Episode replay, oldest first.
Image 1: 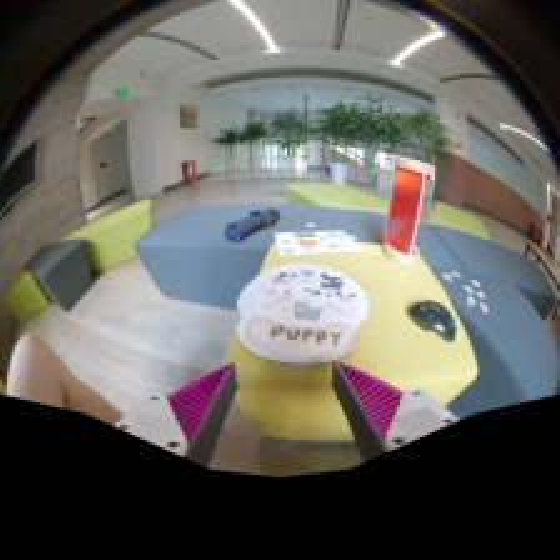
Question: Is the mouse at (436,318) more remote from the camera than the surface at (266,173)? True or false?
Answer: False.

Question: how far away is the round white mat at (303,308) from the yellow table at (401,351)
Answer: The distance is about 168 millimeters.

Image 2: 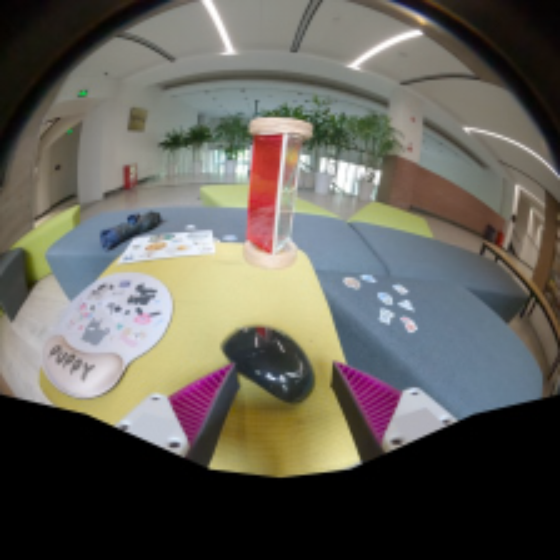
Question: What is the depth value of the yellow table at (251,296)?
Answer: The yellow table at (251,296) sits about 313 millimeters away.

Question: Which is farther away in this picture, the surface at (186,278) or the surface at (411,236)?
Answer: The surface at (411,236) is further away.

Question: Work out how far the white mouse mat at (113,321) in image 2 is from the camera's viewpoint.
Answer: 221 millimeters from the camera.

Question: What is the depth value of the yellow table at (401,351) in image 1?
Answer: The camera is 270 millimeters from the yellow table at (401,351) in image 1.

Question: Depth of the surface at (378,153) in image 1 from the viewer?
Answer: 3980 millimeters.

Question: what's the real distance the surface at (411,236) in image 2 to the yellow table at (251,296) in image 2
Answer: They're about 898 millimeters apart.

